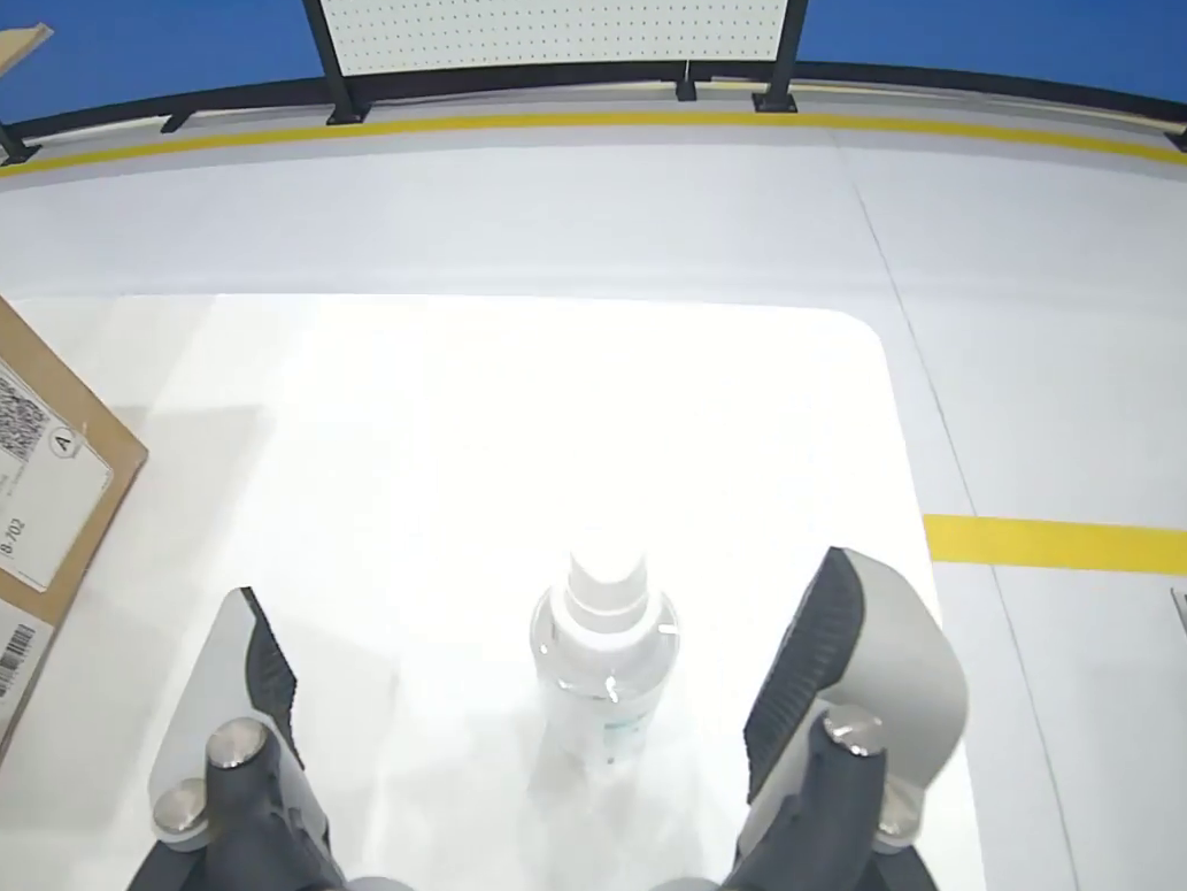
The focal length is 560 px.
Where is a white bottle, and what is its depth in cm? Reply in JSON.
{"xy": [602, 635], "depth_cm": 12.1}
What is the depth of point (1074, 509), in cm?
96.6
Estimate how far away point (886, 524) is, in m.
0.255
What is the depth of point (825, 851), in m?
0.064
